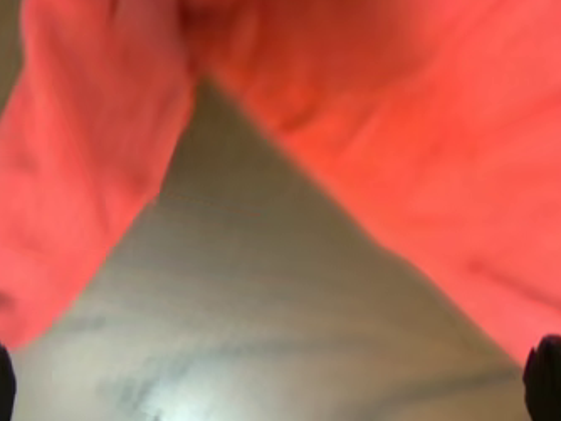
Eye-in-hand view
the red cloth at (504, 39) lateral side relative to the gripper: right
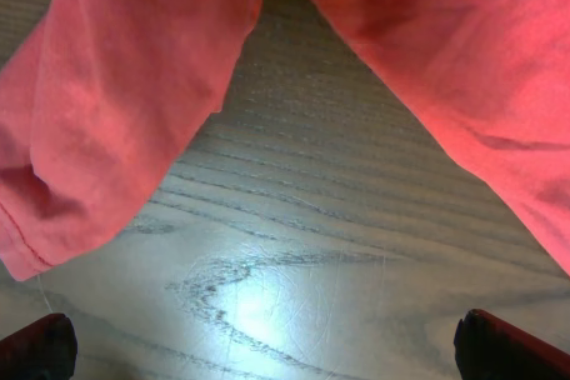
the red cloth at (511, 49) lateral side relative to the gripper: right
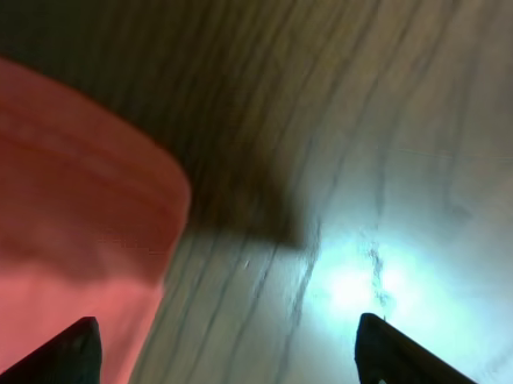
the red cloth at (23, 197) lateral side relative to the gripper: left
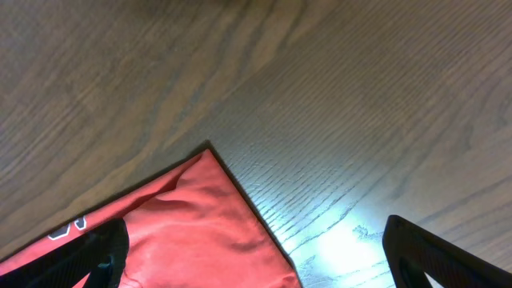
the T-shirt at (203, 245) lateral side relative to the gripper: left
